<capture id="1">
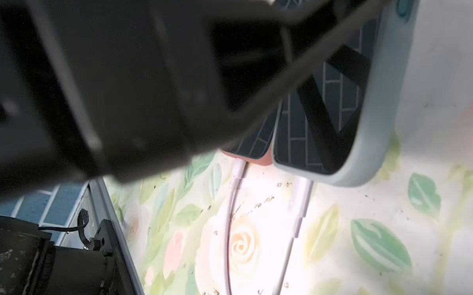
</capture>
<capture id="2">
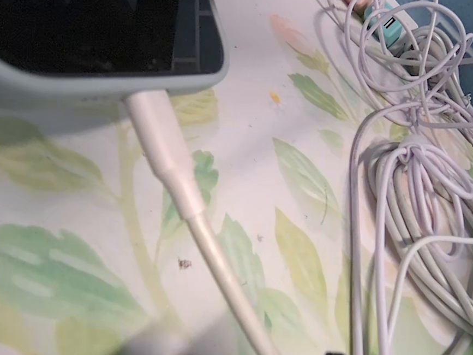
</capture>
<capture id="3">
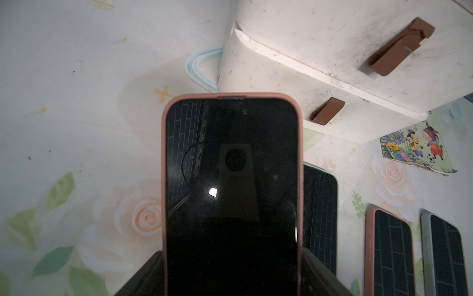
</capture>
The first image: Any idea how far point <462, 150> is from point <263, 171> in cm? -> approximately 13.2 centimeters
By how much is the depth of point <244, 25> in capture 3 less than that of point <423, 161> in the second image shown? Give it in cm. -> 8.7 centimeters
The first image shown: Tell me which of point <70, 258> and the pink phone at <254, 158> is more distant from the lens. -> point <70, 258>
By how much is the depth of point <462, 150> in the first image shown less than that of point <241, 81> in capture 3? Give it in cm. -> 8.2 centimeters
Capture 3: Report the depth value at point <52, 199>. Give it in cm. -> approximately 14.3 centimeters
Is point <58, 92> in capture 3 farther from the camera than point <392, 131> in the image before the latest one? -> nope
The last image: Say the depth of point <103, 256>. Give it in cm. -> approximately 14.3 centimeters
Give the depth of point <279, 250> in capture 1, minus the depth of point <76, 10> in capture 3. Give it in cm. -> -2.8 centimeters
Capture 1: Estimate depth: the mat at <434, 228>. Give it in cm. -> approximately 10.4 centimeters
